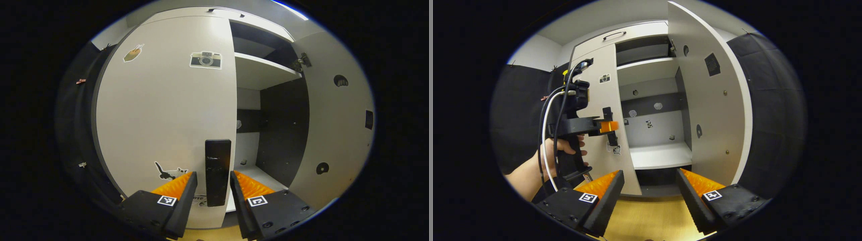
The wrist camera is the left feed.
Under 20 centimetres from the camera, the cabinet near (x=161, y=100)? Yes.
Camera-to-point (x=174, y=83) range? ~13.8 centimetres.
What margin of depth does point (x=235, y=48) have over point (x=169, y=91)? ~19.8 centimetres.
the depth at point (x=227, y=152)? ~12.2 centimetres.
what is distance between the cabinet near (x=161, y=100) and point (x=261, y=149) ~51.4 centimetres.
